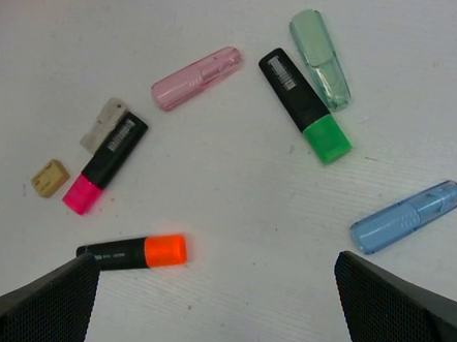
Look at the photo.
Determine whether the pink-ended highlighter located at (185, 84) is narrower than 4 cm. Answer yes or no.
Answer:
yes
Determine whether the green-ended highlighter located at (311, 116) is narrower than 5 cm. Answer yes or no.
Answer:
yes
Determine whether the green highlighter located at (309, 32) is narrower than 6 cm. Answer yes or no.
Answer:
yes
